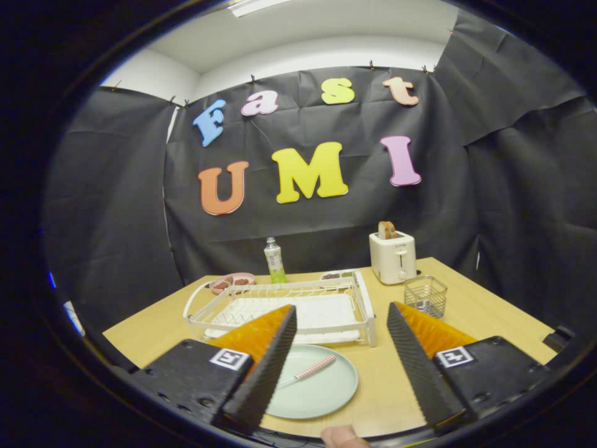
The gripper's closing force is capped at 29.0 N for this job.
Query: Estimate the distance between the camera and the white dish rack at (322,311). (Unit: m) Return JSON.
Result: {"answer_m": 0.471}
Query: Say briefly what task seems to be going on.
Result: Tabletop handling of kitchen items
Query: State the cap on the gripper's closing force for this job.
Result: The closing force is capped at 29.0 N.
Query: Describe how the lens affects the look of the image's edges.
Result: Fisheye distortion with dark, rounded edges
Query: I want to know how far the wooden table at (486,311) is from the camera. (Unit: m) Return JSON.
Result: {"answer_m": 0.241}
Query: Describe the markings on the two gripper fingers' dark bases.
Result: Black-and-white square marker tags
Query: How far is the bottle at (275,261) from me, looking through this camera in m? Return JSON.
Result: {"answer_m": 0.715}
